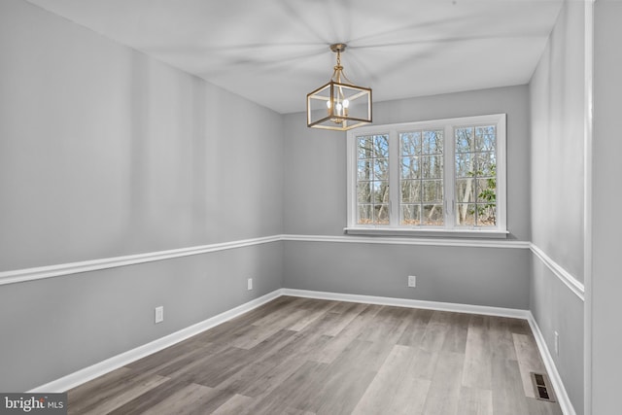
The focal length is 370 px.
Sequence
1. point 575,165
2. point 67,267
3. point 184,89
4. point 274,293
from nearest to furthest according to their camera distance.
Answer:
point 575,165
point 67,267
point 184,89
point 274,293

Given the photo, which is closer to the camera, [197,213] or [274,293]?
[197,213]

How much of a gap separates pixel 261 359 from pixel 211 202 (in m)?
1.66

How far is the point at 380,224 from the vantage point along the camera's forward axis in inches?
188

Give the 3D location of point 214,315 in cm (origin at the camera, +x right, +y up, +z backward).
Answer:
(-100, -112, -389)

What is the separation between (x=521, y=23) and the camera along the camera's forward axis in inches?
106

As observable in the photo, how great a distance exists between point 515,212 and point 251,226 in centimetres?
299

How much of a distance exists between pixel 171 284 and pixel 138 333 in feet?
1.63

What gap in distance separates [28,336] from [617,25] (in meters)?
3.50

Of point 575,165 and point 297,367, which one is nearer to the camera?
point 575,165

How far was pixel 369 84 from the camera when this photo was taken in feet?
13.2

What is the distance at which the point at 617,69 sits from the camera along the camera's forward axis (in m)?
1.60

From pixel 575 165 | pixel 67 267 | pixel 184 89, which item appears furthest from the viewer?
pixel 184 89

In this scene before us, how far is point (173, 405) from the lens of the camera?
234cm

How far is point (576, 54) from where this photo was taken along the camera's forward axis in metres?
2.06

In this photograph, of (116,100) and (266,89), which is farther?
(266,89)

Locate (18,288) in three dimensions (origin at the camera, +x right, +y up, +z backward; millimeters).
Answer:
(-1776, -490, -2279)

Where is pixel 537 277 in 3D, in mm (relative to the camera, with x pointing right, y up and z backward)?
(2094, -646, -3459)

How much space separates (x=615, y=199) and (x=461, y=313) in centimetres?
292

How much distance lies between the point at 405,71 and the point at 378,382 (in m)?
2.78

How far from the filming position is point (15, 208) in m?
2.26

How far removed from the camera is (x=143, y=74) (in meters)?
3.13

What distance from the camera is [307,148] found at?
508cm
